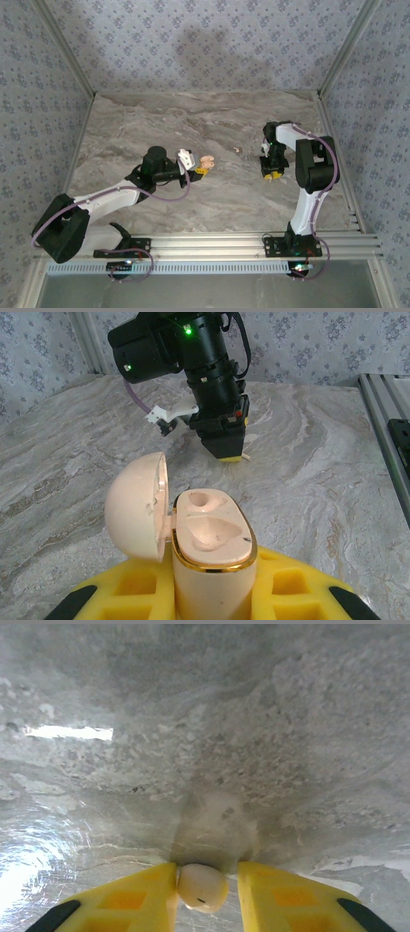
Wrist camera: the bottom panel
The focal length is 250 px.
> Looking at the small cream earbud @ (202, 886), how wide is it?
It's about 1.8 centimetres across.
